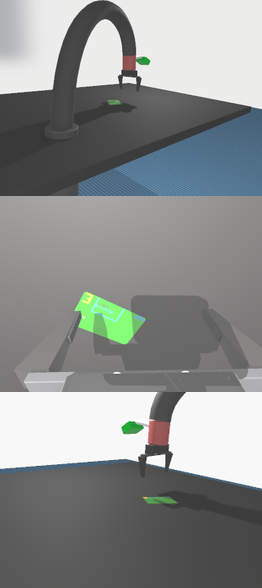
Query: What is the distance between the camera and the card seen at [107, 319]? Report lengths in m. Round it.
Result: approximately 0.22 meters
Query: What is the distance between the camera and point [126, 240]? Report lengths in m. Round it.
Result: approximately 0.17 meters
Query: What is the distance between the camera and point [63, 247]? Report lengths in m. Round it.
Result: approximately 0.17 meters
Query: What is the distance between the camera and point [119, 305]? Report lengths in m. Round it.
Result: approximately 0.21 meters
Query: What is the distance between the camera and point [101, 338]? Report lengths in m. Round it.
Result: approximately 0.24 meters
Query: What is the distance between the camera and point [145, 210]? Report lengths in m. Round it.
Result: approximately 0.16 meters
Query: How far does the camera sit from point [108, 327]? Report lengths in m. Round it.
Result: approximately 0.23 meters
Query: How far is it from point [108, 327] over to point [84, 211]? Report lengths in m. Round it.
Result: approximately 0.14 meters
